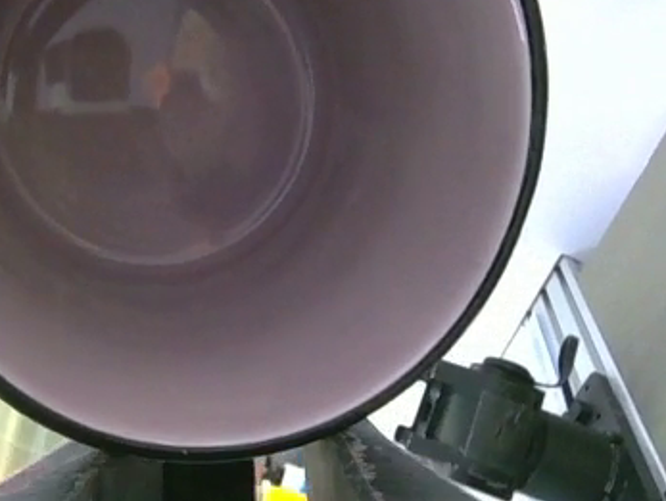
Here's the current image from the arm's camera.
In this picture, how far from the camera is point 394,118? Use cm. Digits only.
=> 12.3
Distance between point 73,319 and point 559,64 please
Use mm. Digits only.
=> 697
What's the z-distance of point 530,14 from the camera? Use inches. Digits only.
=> 3.9
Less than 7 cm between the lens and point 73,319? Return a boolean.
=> false
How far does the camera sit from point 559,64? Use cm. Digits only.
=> 73.9
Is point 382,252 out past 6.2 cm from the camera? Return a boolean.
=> true
